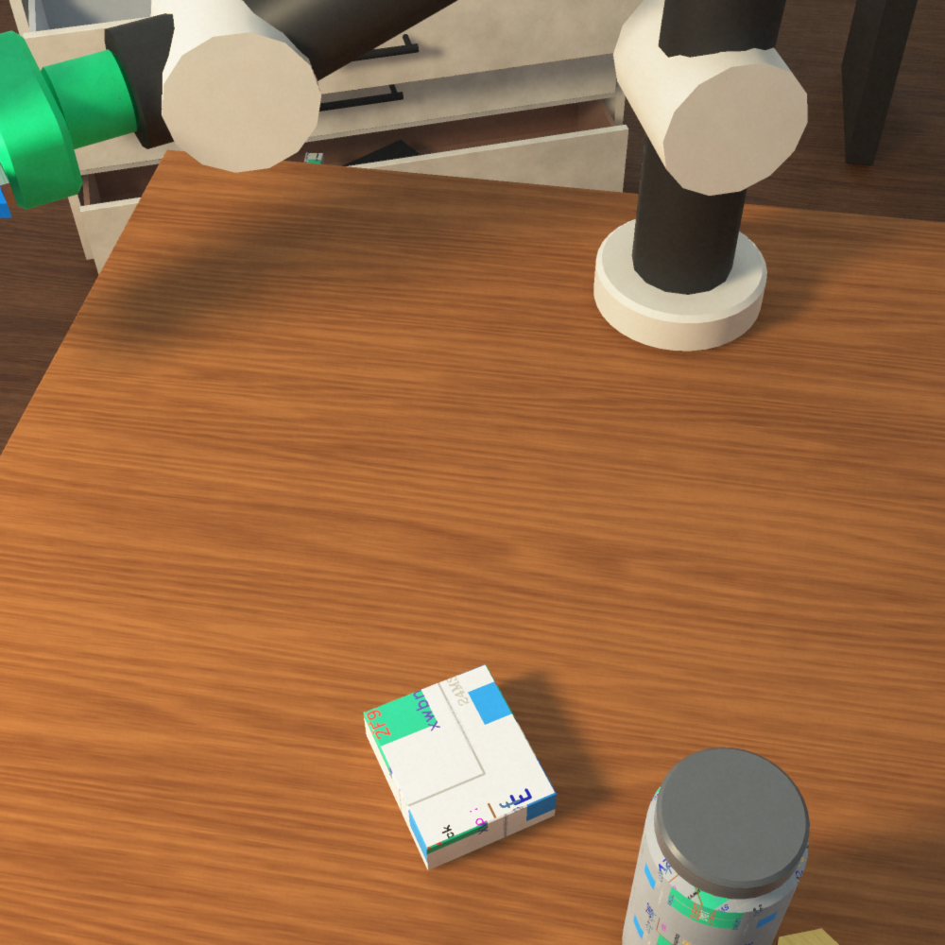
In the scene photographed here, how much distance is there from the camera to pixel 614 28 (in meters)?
1.714

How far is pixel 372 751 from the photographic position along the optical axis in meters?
0.730

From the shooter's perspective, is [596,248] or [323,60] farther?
[596,248]

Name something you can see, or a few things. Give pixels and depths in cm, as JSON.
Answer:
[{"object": "box", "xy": [459, 765], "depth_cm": 69.4}]

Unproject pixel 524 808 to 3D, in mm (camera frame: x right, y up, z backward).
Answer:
(27, -177, -679)

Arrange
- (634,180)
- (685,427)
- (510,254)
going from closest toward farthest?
(685,427) < (510,254) < (634,180)

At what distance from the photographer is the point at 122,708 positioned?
75.0cm

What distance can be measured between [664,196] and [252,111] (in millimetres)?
282

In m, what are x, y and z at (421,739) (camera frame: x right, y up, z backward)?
(-0.028, -0.146, -0.705)

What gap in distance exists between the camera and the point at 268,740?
2.412 feet

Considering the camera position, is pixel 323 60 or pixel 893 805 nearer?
pixel 893 805

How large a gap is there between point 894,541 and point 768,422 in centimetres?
12.3

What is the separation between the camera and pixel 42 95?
745mm

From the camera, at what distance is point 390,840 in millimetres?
695

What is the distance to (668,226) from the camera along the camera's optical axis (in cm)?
89.3

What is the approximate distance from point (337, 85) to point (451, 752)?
118.8 centimetres

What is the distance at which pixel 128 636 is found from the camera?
78.3 centimetres

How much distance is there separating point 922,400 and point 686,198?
222 mm
